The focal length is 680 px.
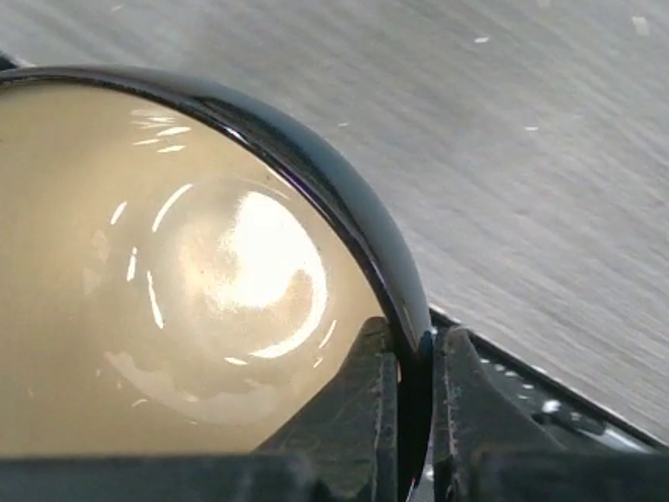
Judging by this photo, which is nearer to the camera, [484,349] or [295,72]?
[295,72]

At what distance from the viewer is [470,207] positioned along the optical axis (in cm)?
34.4

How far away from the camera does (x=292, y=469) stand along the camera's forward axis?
0.037m

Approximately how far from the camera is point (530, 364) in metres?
0.369

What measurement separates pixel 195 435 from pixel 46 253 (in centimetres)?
5.9

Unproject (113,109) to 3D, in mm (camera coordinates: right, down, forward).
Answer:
(-47, -30, 154)

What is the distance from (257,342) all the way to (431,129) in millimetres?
182

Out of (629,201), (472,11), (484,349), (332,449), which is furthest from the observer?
(484,349)

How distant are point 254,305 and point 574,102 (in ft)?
0.702

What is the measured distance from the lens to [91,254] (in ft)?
0.597

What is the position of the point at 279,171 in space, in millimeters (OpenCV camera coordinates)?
(-9, -13, 116)

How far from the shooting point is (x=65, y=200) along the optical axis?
17.2cm

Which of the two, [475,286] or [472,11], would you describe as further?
[475,286]

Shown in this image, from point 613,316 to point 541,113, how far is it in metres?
0.120

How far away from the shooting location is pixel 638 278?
1.141 ft

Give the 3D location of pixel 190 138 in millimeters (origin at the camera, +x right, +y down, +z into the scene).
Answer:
(-33, -27, 168)

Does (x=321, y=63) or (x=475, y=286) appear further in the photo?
(x=475, y=286)

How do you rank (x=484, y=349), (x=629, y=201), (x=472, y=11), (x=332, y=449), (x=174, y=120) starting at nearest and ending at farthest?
(x=332, y=449), (x=174, y=120), (x=472, y=11), (x=629, y=201), (x=484, y=349)

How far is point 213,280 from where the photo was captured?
18.7cm

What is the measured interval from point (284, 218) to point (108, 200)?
0.140 feet

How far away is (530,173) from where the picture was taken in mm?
336

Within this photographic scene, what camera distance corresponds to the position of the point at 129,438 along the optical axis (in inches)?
7.24

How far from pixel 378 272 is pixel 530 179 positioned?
242 millimetres
